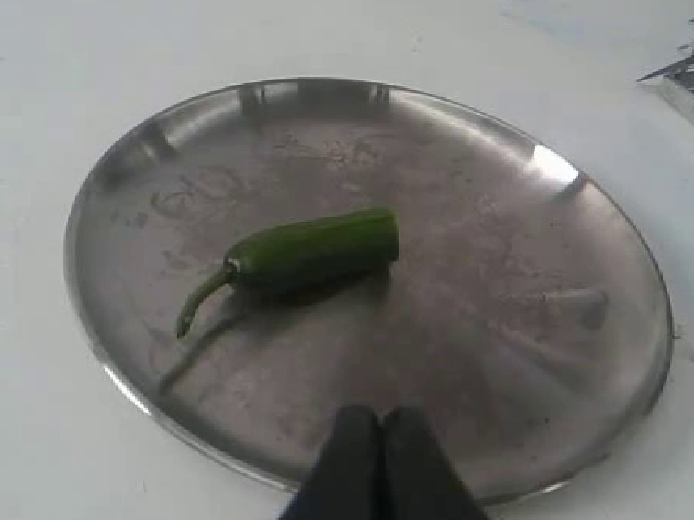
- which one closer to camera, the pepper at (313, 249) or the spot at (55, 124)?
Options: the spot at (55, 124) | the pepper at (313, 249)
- the pepper at (313, 249)
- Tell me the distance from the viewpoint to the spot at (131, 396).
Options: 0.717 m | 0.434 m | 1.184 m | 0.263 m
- 0.263 m
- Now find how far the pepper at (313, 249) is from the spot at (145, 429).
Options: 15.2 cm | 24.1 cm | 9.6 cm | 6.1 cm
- 9.6 cm
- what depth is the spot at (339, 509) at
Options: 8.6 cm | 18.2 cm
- 8.6 cm
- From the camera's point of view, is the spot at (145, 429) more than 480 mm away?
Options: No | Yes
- No
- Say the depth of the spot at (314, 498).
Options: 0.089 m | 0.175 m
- 0.089 m
